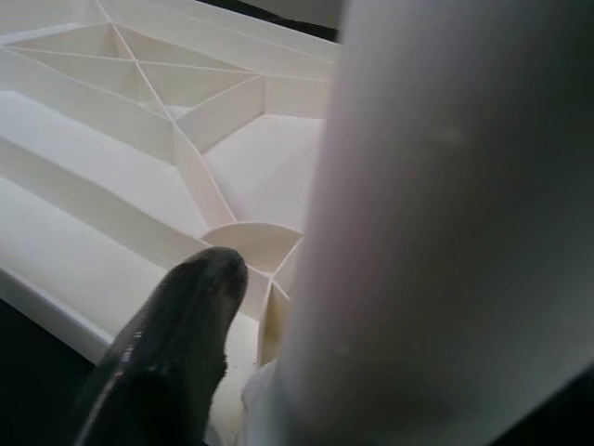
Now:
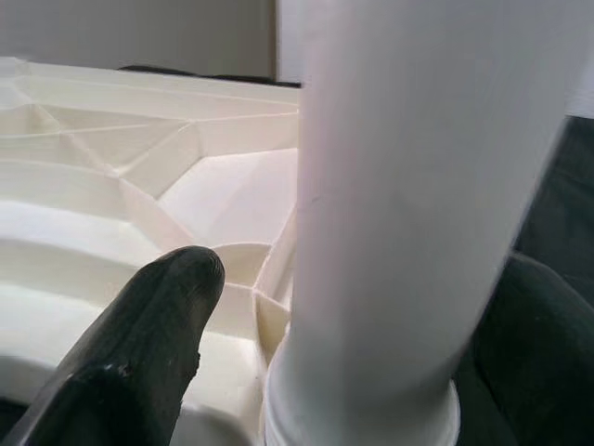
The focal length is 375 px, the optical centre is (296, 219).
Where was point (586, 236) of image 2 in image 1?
out of view
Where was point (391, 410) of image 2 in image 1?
out of view
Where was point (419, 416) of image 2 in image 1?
out of view
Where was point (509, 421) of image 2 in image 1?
out of view
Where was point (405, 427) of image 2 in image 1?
out of view
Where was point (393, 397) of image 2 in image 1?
out of view
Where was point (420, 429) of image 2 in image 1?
out of view
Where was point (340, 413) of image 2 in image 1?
out of view
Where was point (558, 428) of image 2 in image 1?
out of view
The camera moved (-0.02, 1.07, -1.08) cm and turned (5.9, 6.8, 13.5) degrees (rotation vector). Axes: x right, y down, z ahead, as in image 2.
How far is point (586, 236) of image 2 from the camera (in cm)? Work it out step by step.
Match in image 1: out of view, so can't triangulate
Depth ~ 24.1 cm
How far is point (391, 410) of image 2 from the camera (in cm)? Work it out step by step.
Match in image 1: out of view, so can't triangulate
Depth ~ 6.6 cm
